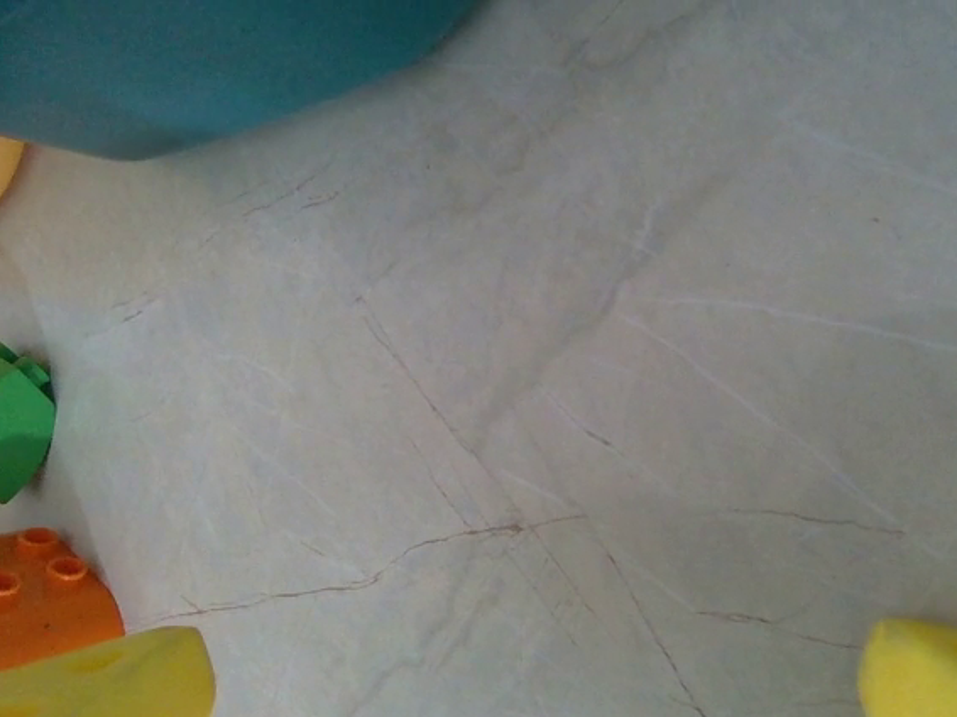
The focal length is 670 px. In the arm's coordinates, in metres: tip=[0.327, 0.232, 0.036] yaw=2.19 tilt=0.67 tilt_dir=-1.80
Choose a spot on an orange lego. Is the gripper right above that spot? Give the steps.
Orange lego: at (51, 607)
Where the gripper would land: (599, 614)
Gap right in the picture ~ -0.147 m
Gap up in the picture ~ -0.013 m
Picture right, in the arm's axes = (cos(yaw), sin(yaw)) = (cos(2.19), sin(2.19)) = (-0.580, 0.814)
Picture up, in the arm's axes = (-sin(yaw), cos(yaw)) = (-0.814, -0.580)
Move = gap right * picture right + gap up * picture up = -0.147 * (-0.580, 0.814) + (-0.013) * (-0.814, -0.580) = (0.096, -0.112) m
Goal = tip + move = (0.327, 0.232) + (0.096, -0.112) = (0.423, 0.120) m
Length of the move = sqrt(0.096**2 + (-0.112)**2) = 0.148 m
Lined up (within 0.02 m)? 0.148 >= 0.02, so no
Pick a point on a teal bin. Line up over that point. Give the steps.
Teal bin: at (97, 76)
Where the gripper would land: (599, 614)
Gap right in the picture ~ -0.066 m
Gap up in the picture ~ 0.090 m
Picture right, in the arm's axes = (cos(yaw), sin(yaw)) = (cos(2.19), sin(2.19)) = (-0.580, 0.814)
Picture up, in the arm's axes = (-sin(yaw), cos(yaw)) = (-0.814, -0.580)
Move = gap right * picture right + gap up * picture up = -0.066 * (-0.580, 0.814) + 0.090 * (-0.814, -0.580) = (-0.035, -0.106) m
Goal = tip + move = (0.327, 0.232) + (-0.035, -0.106) = (0.292, 0.126) m
Length of the move = sqrt((-0.035)**2 + (-0.106)**2) = 0.112 m
Lined up to begin with (within 0.02 m)? 0.112 >= 0.02, so no
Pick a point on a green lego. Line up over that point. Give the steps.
Green lego: at (21, 396)
Where the gripper would land: (599, 614)
Gap right in the picture ~ -0.171 m
Gap up in the picture ~ 0.043 m
Picture right, in the arm's axes = (cos(yaw), sin(yaw)) = (cos(2.19), sin(2.19)) = (-0.580, 0.814)
Picture up, in the arm's axes = (-sin(yaw), cos(yaw)) = (-0.814, -0.580)
Move = gap right * picture right + gap up * picture up = -0.171 * (-0.580, 0.814) + 0.043 * (-0.814, -0.580) = (0.064, -0.164) m
Goal = tip + move = (0.327, 0.232) + (0.064, -0.164) = (0.391, 0.068) m
Length of the move = sqrt(0.064**2 + (-0.164)**2) = 0.176 m
Lined up to begin with (within 0.02 m)? 0.176 >= 0.02, so no
